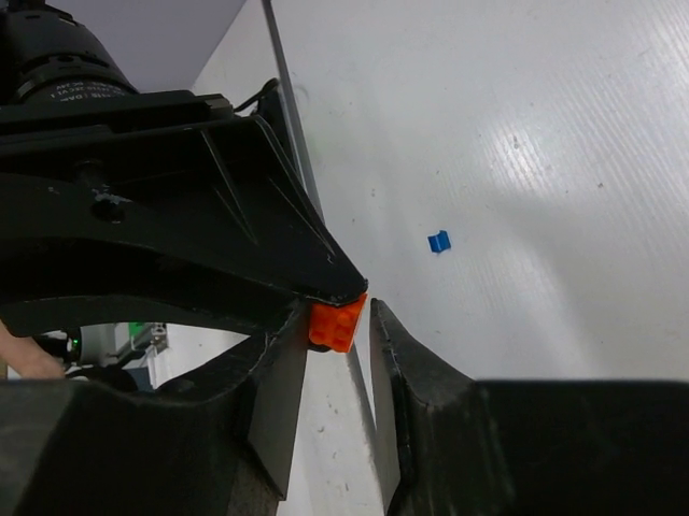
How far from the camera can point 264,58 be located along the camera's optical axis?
2.055ft

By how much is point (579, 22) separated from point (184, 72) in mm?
687

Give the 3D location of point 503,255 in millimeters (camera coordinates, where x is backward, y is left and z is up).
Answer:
(-346, -123, 1)

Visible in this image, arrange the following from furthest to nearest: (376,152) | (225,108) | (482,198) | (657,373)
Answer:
1. (376,152)
2. (482,198)
3. (657,373)
4. (225,108)

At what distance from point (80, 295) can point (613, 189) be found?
1.037 feet

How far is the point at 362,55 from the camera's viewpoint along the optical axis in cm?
48.3

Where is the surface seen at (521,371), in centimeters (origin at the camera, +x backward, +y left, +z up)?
(-33.0, -13.2, -9.1)

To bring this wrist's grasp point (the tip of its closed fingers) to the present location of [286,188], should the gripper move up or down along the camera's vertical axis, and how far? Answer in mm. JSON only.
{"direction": "up", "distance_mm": 43}

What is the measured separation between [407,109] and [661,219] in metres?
0.249

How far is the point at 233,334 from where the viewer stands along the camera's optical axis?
2.144ft

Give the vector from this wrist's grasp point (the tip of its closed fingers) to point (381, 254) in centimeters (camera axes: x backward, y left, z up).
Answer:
(-29.4, -3.5, 2.0)

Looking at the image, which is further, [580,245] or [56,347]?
[56,347]

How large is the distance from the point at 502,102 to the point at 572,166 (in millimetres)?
85

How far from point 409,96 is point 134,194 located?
347mm

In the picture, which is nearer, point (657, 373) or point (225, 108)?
point (225, 108)

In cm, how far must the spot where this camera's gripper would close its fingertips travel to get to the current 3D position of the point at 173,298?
6.1

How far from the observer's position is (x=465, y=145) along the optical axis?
0.378 metres

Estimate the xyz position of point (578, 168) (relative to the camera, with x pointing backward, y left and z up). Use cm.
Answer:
(-30.7, -16.5, 6.4)

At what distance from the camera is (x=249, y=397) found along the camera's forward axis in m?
0.071

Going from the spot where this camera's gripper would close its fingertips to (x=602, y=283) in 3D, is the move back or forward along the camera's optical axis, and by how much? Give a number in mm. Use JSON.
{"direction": "forward", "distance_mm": 142}

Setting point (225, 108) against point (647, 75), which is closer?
point (225, 108)

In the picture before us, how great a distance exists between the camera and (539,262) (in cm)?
32.4

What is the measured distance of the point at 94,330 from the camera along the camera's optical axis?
101.3 centimetres

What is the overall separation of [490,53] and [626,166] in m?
0.155

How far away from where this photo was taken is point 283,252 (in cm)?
13.9

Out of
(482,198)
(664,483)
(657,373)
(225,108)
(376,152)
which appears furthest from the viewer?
(376,152)

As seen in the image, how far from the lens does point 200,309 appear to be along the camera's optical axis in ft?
0.506
